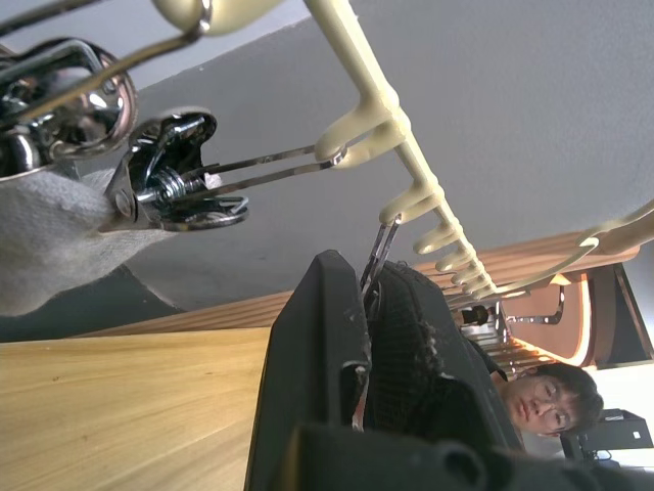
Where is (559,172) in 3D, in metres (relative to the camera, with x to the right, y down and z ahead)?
(0.302, -0.096, 0.516)

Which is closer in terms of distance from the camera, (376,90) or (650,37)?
(376,90)

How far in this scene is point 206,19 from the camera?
0.07 m

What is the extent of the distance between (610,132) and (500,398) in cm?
54.4

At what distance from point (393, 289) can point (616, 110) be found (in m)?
0.53

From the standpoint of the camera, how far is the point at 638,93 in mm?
448

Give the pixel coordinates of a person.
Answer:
(542, 400)

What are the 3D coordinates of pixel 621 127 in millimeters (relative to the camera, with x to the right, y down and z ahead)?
(351, -141, 470)

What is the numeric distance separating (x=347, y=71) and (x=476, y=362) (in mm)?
55

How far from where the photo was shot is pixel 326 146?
0.285 ft

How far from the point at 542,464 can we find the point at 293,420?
0.03 meters

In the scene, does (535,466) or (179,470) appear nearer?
(535,466)

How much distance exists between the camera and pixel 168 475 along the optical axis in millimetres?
286

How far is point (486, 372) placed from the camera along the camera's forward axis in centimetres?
6.7

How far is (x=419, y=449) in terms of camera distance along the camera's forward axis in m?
0.05

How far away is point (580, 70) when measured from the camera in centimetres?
45.8

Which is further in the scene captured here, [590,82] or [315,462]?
[590,82]

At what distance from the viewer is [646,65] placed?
1.423 feet
